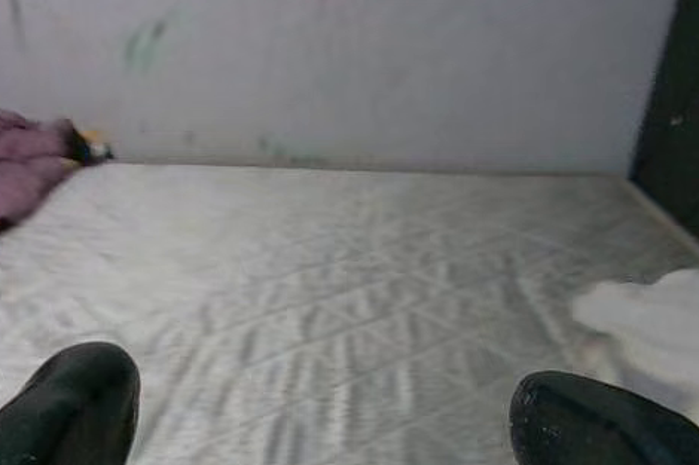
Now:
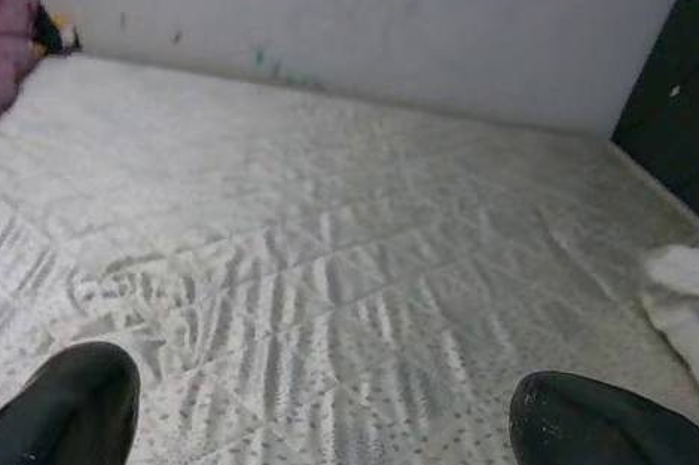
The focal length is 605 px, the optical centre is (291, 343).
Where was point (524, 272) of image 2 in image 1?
[462, 321]
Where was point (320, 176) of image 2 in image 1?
[285, 245]
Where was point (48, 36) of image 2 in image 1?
[81, 152]
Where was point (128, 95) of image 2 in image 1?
[137, 192]
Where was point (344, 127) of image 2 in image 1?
[332, 197]
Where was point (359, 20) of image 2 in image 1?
[348, 98]
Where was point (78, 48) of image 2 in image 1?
[110, 158]
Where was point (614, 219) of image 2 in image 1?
[597, 258]
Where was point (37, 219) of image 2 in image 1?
[12, 306]
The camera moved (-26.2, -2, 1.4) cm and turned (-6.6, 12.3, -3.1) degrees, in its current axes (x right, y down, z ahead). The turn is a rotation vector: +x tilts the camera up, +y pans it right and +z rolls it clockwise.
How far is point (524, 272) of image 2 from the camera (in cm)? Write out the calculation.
Same point in image 1: (462, 321)
Lens distortion: small
Corrected for the turn = (462, 321) rotated by (6.6, -12.3, 3.1) degrees = (332, 258)
Parallax in x = 332 - 524 = -192 px
Pixels from centre = 332 - 291 = 41 px
Depth = (focal length * move right - pixels from centre * move ahead) / parallax = (605 * (-26.2) - 41 * 1.4) / (-192) = (-15851 - 57.4) / (-192) = -15908.4 / (-192) = 82.9 cm
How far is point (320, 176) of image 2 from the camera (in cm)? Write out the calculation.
Same point in image 1: (285, 245)
Lens distortion: small
Corrected for the turn = (285, 245) rotated by (6.6, -12.3, 3.1) degrees = (158, 164)
Parallax in x = 158 - 320 = -162 px
Pixels from centre = 158 - 291 = -133 px
Depth = (focal length * move right - pixels from centre * move ahead) / parallax = (605 * (-26.2) - (-133) * 1.4) / (-162) = (-15851 - (-186.2)) / (-162) = -15664.8 / (-162) = 96.7 cm
